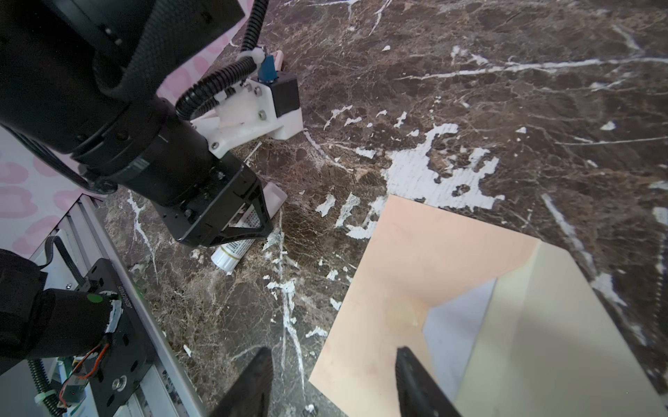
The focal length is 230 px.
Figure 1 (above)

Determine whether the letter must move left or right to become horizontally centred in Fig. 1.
Left
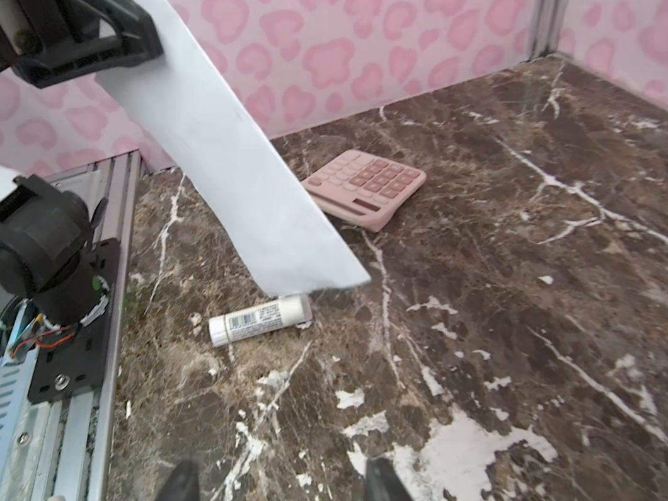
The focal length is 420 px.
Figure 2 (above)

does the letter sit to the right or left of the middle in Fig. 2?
Left
